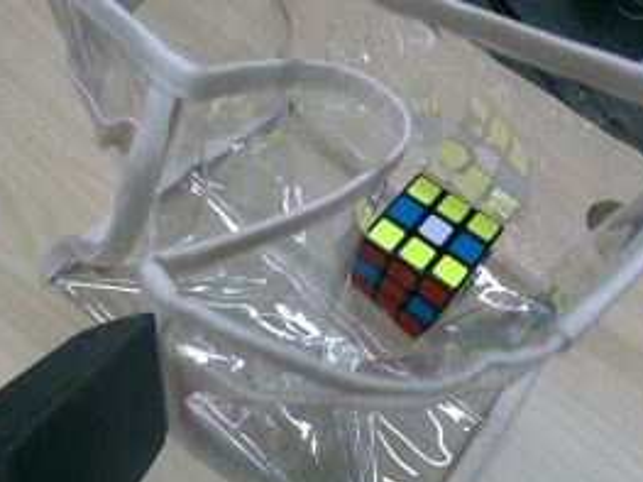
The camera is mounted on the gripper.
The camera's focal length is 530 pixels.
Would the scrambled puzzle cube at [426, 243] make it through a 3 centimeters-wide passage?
no
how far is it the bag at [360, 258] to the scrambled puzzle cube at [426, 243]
4.0 centimeters
